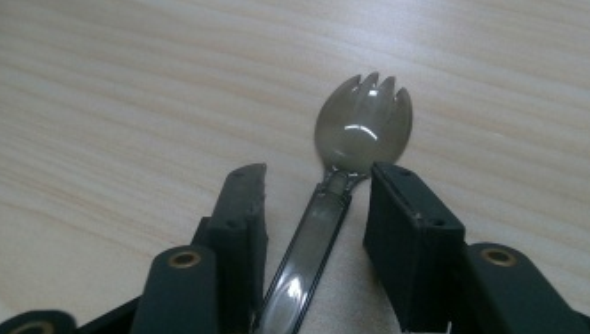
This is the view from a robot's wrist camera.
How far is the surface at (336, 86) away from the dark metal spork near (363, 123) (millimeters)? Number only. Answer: 20
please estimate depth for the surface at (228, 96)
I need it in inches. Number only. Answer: 5.5
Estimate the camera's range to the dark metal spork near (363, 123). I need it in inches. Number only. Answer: 5.2
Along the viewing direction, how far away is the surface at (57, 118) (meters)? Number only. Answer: 0.132
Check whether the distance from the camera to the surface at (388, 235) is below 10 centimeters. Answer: Yes
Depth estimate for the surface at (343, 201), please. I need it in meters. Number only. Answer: 0.119
